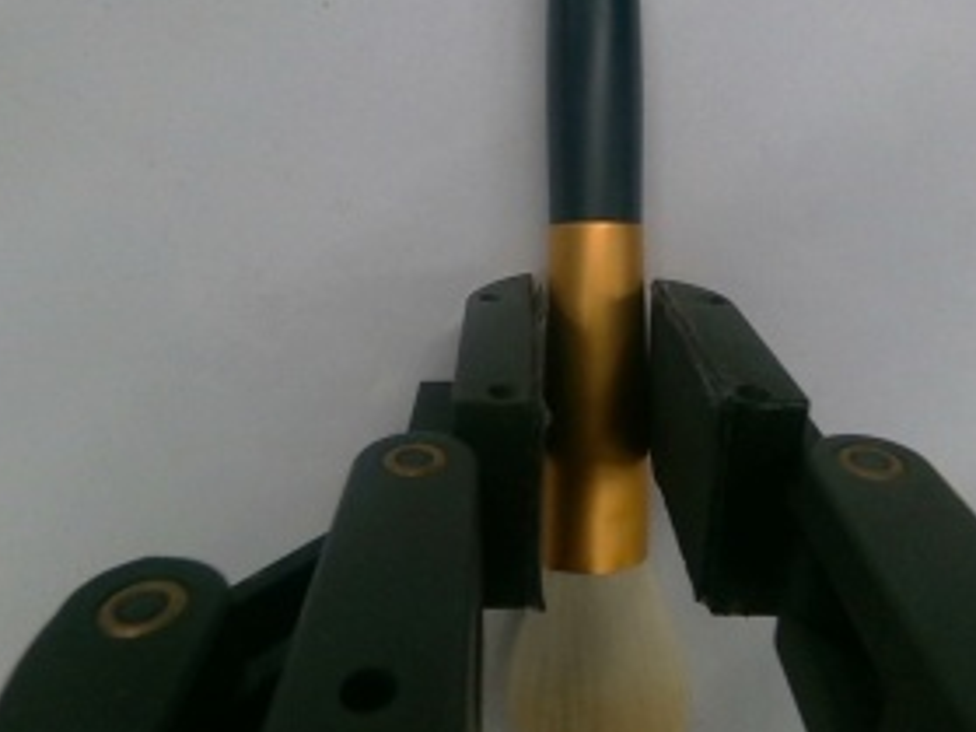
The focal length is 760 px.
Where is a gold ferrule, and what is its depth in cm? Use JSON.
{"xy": [596, 292], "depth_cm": 8.9}
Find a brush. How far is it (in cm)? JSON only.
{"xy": [596, 684], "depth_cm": 9.3}
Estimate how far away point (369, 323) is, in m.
0.109
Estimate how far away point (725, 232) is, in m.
0.111
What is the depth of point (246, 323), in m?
0.108
